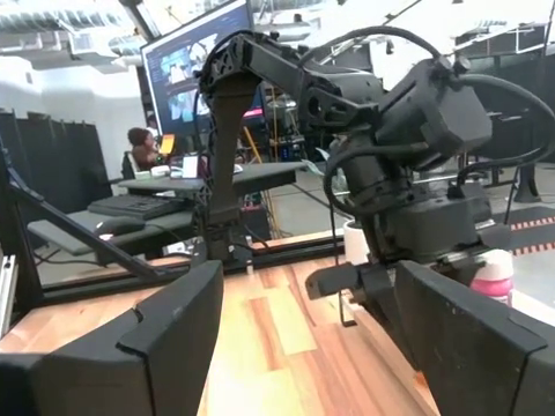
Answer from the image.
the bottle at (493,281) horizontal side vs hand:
Right
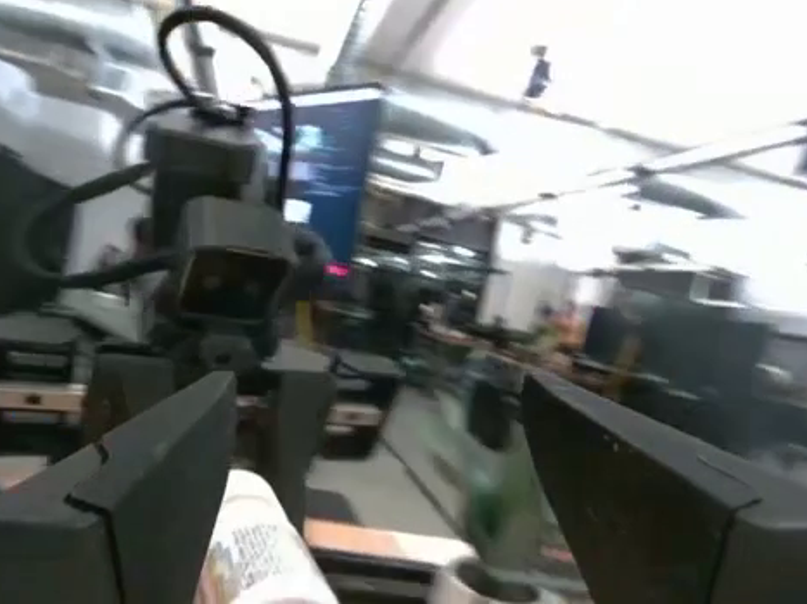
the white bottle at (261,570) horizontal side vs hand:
Left
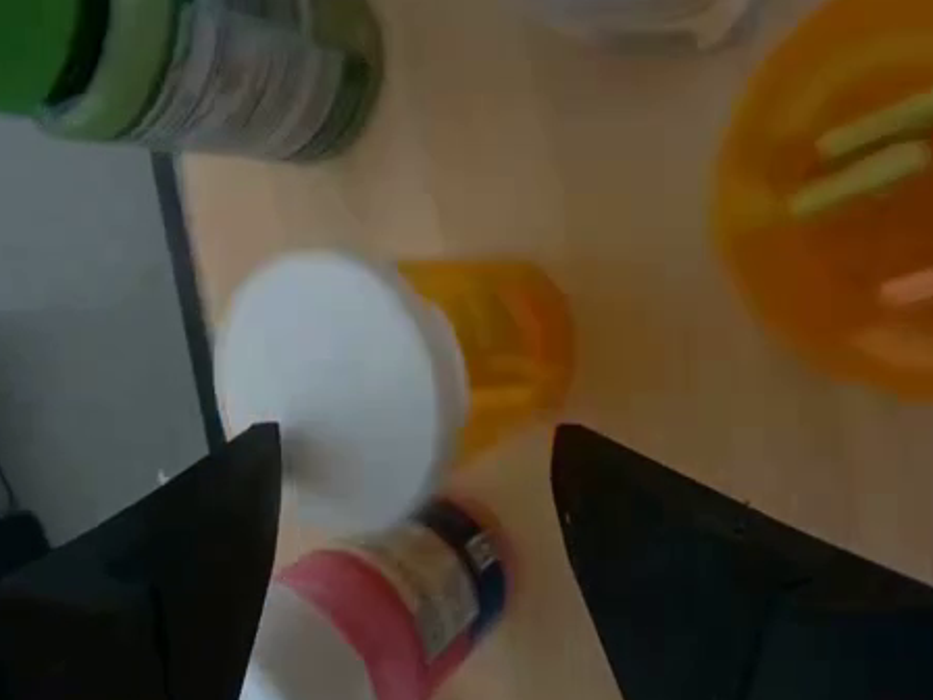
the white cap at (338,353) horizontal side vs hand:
Left
